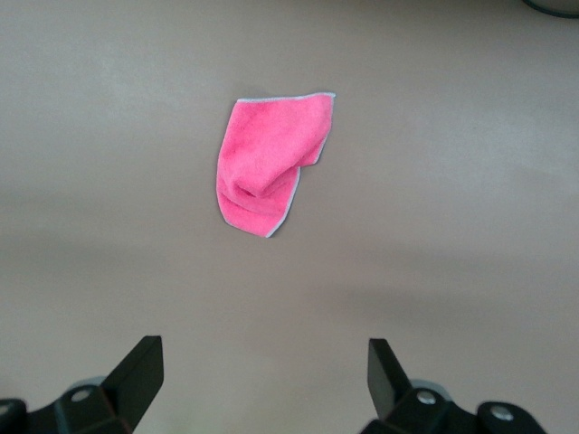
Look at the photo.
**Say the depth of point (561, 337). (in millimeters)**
About 613 millimeters

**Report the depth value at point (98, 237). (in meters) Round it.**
About 0.57 meters

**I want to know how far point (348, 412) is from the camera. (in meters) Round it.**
About 0.63 meters

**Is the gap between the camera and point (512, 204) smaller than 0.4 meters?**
No

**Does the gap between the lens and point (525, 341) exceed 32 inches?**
No

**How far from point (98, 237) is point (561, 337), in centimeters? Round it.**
About 82 centimeters

